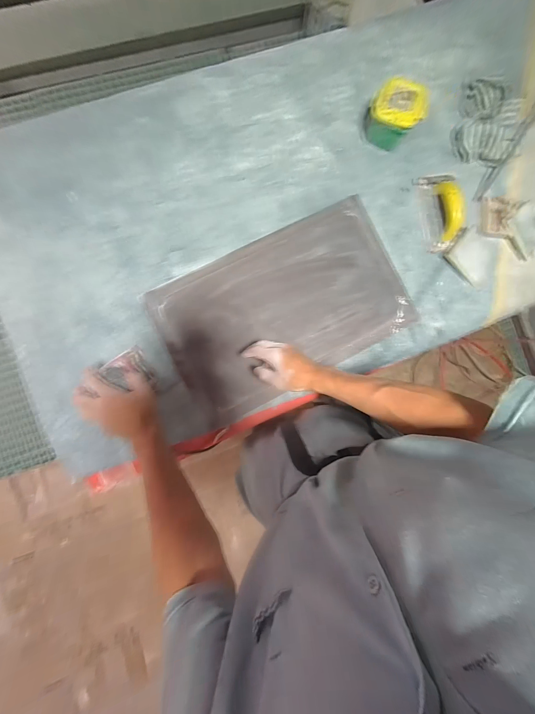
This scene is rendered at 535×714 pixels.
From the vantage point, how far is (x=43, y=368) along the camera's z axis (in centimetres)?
59.2

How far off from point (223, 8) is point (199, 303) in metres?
1.773

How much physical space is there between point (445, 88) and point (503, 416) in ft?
2.986

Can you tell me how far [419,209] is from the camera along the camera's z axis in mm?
684

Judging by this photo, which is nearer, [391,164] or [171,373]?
[171,373]

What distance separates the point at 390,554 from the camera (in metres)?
0.204

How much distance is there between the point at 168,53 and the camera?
4.699ft

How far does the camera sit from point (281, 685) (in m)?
0.194

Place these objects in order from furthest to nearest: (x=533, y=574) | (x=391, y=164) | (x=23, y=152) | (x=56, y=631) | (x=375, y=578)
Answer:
(x=56, y=631) → (x=391, y=164) → (x=23, y=152) → (x=375, y=578) → (x=533, y=574)

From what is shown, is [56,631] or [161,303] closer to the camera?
[161,303]

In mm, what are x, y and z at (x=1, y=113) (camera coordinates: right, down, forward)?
(-1295, -1185, 1315)

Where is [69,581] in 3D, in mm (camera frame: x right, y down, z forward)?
(-950, 1074, 1296)

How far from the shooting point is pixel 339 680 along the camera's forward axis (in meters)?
0.171

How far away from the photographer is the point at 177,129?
631 millimetres

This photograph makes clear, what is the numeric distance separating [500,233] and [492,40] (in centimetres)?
48.6

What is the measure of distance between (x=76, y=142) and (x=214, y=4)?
4.822 ft

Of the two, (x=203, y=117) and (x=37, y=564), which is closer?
(x=203, y=117)

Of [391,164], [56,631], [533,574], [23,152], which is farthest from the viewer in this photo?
[56,631]

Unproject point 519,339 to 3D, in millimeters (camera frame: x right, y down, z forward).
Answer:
(1441, -98, 1543)

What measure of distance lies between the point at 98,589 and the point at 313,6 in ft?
9.991

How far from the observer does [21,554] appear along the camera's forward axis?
1.289 metres

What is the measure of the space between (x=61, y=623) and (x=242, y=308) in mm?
1761

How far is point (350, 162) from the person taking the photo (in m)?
0.664
